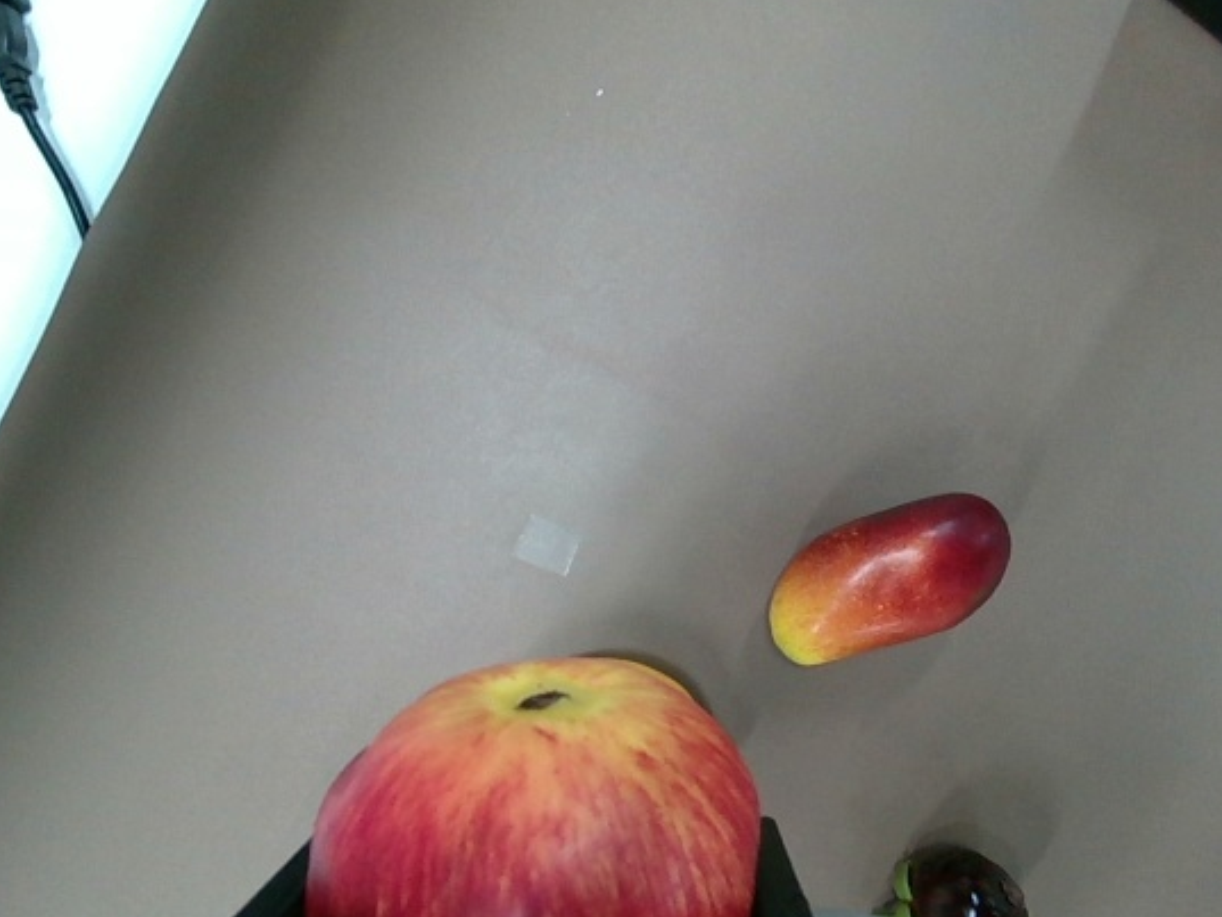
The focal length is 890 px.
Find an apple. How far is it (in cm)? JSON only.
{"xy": [533, 856], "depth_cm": 11.2}
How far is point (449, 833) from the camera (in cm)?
11.4
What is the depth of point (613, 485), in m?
0.46
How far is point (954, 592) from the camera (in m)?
0.41
